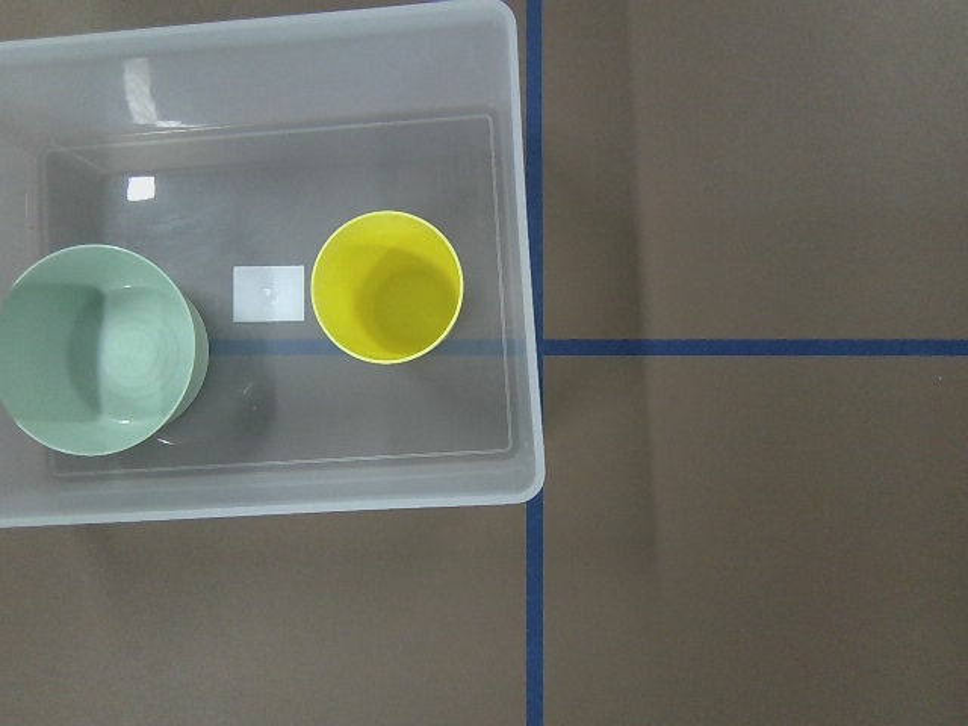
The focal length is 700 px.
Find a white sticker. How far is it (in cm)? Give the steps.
Location: (268, 295)
Endpoints: (269, 266), (269, 322)
Span in pixels = 322 - 266 = 56 px
Real span ≈ 3.5 cm
Depth = focal length · real span / span in pixels = 700 · 3.5 / 56 = 43.8 cm
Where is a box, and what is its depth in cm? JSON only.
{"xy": [522, 227], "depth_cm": 33.5}
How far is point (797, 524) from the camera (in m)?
0.415
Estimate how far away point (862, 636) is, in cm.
41.1
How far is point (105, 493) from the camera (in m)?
0.403
